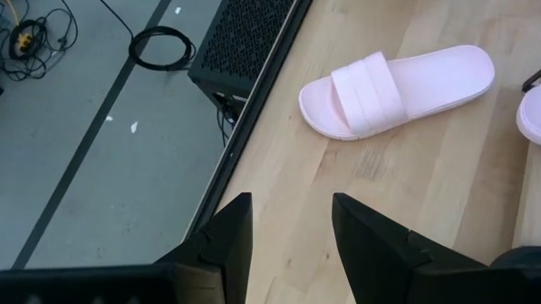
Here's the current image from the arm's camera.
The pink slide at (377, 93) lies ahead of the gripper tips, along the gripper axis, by 27.2 centimeters.
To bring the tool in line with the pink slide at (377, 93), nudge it right.
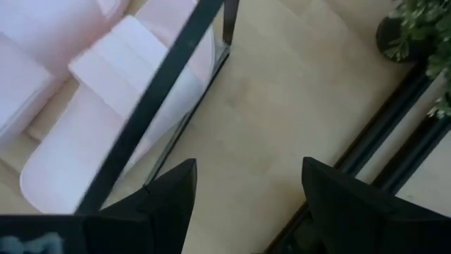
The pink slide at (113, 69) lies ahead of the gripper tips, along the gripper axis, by 9.6 centimeters.
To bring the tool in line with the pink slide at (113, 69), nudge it left.
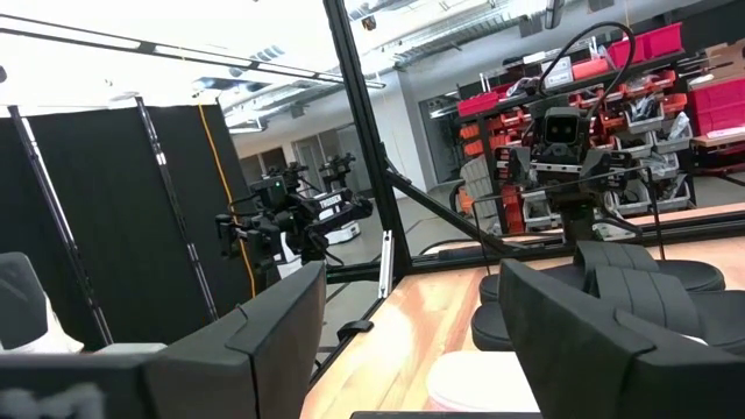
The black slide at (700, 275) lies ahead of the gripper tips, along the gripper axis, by 22.8 centimeters.
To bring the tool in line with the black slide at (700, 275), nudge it right.
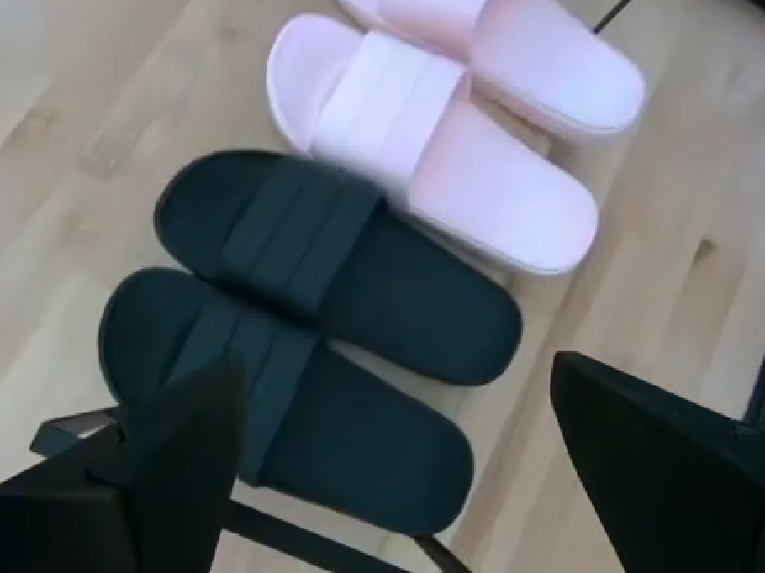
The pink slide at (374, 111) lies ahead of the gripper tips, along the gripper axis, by 25.7 centimeters.
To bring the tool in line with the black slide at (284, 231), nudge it left.
